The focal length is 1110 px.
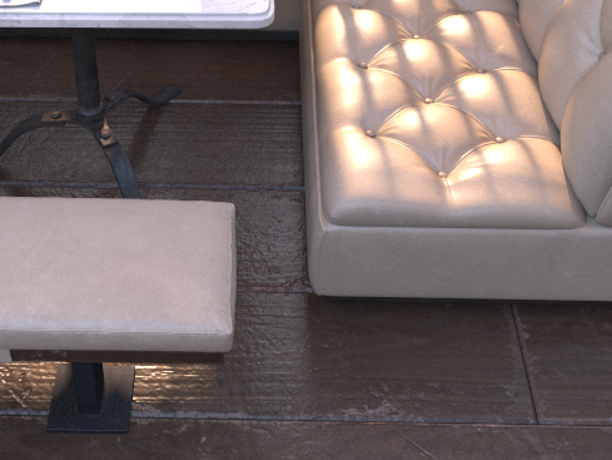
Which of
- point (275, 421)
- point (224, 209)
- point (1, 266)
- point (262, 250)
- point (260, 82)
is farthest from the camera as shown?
point (260, 82)

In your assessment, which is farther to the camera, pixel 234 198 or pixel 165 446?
pixel 234 198

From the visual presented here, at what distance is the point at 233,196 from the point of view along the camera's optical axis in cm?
253

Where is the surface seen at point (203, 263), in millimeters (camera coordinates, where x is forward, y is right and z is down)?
(1826, -170, 55)

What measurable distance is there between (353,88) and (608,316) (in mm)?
701

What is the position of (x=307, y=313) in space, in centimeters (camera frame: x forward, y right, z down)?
(228, 0, 17)

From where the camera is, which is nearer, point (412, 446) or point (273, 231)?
point (412, 446)

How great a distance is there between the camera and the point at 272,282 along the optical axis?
234 centimetres

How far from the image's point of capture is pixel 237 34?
296 cm

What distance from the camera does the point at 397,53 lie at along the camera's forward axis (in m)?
2.43

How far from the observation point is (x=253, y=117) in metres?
2.75

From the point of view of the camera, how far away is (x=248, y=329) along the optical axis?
225cm

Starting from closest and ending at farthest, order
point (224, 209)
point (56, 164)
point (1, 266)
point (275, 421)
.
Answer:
point (1, 266) → point (224, 209) → point (275, 421) → point (56, 164)

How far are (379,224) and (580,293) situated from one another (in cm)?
45

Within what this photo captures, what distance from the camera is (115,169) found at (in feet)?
7.92

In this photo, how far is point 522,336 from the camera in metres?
2.27

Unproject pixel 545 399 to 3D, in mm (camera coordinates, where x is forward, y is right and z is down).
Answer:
(2160, 452, 319)

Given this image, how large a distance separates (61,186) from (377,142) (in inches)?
30.9

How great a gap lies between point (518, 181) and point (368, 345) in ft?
1.44

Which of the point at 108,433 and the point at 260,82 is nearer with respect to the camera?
the point at 108,433

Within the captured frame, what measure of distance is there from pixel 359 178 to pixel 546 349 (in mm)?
517

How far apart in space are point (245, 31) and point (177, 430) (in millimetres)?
1271

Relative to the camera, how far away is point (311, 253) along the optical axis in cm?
220
